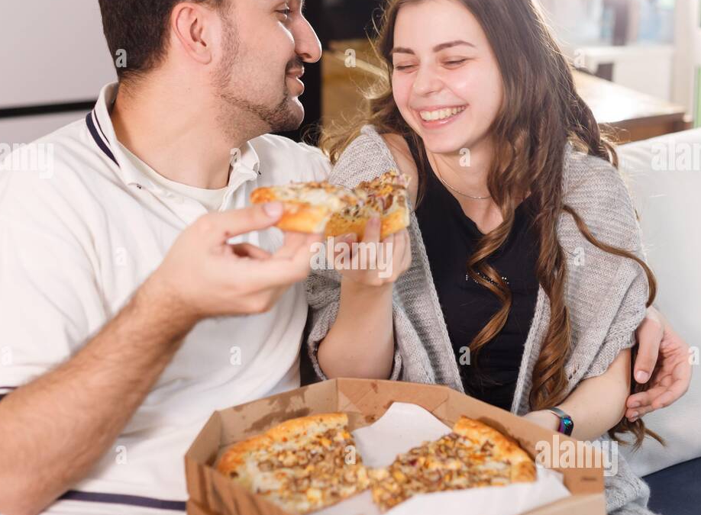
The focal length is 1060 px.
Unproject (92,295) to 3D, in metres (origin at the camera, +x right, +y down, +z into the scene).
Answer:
(-0.34, 0.05, 1.38)

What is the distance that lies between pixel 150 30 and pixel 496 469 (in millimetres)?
813

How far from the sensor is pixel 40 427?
4.05 ft

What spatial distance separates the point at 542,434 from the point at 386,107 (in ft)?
2.75

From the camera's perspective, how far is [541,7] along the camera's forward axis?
1.87m

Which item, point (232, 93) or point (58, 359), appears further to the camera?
point (232, 93)

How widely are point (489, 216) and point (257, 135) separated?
0.43 meters

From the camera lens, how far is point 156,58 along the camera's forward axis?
5.14ft

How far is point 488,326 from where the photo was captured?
5.65 feet

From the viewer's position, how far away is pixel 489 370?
175cm

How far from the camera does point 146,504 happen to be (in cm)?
139

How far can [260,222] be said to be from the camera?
3.83 feet

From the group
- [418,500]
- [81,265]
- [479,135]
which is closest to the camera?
[418,500]

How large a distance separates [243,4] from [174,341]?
0.57m

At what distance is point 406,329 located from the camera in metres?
1.66

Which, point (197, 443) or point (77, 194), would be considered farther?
point (77, 194)

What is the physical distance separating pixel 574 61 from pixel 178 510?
1193mm

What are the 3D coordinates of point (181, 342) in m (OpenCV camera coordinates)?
(-0.20, 0.10, 1.27)

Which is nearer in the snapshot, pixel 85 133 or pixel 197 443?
pixel 197 443

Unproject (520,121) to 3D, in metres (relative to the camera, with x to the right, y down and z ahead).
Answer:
(0.29, -0.23, 1.79)

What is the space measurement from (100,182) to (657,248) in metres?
1.02

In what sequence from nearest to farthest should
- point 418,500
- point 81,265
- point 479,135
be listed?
point 418,500 → point 81,265 → point 479,135

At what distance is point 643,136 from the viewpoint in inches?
106
